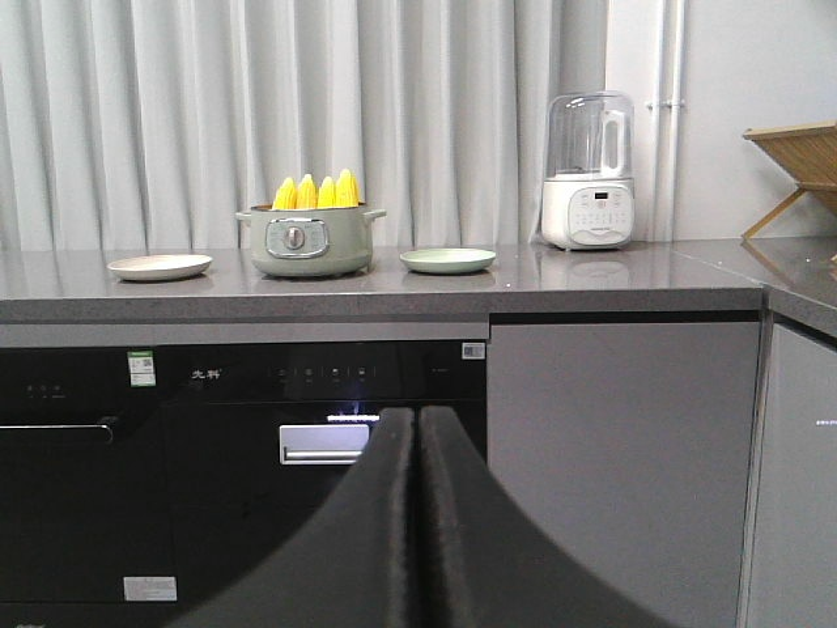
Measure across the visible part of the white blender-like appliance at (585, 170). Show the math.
Actual size ≈ 19.0 cm
Opposite edges: (546, 170), (631, 170)
Size in the image = 631 - 546 = 85 px
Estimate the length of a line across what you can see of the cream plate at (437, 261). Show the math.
Actual size ≈ 17.0 cm
Opposite edges: (403, 261), (491, 261)
Size in the image = 491 - 403 = 88 px
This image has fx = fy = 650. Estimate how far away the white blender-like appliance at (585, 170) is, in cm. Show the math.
Depth = focal length × actual size / size in the image = 650 × 19.0 / 85 = 145.3 cm
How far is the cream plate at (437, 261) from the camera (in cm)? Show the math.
Depth = focal length × actual size / size in the image = 650 × 17.0 / 88 = 125.6 cm
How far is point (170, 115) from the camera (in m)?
1.678
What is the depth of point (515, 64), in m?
1.610
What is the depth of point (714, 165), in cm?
164.8
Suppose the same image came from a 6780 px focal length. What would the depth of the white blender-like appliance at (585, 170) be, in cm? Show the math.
Depth = focal length × actual size / size in the image = 6780 × 19.0 / 85 = 1515.5 cm
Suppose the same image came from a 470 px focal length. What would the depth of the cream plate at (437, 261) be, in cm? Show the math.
Depth = focal length × actual size / size in the image = 470 × 17.0 / 88 = 90.8 cm
